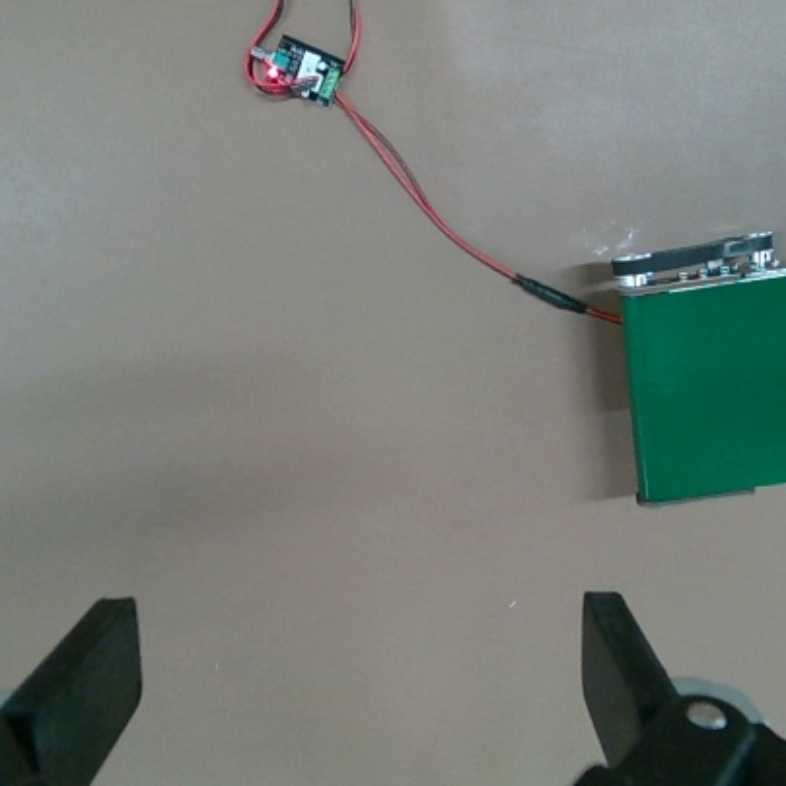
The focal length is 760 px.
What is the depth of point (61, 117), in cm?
55.1
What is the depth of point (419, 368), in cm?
58.5
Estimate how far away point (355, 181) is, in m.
0.562
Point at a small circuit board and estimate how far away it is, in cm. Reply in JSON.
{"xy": [296, 61], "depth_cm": 53.9}
